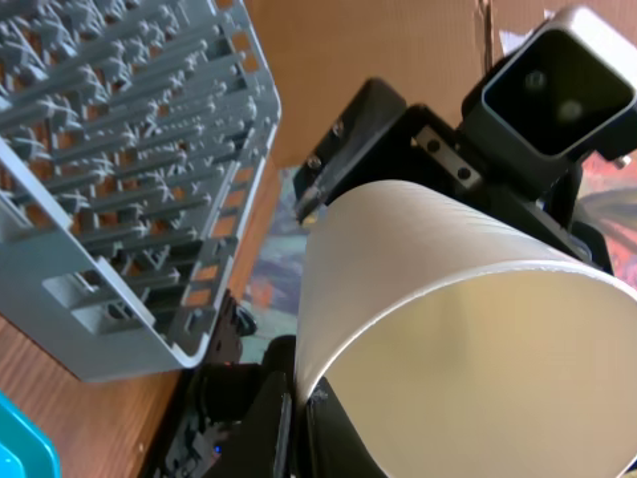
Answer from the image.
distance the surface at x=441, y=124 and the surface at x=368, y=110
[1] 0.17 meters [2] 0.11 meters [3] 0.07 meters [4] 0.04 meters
4
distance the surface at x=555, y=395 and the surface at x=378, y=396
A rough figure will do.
0.05 meters
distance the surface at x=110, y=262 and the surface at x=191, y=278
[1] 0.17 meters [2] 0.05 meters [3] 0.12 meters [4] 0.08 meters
4
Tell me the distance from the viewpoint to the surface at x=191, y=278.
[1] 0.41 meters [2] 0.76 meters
1
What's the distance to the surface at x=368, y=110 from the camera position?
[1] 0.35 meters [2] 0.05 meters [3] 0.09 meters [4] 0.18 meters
4
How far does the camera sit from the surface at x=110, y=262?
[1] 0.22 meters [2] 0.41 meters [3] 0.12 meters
2
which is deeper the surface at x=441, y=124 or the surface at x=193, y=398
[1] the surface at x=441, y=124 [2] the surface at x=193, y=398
2
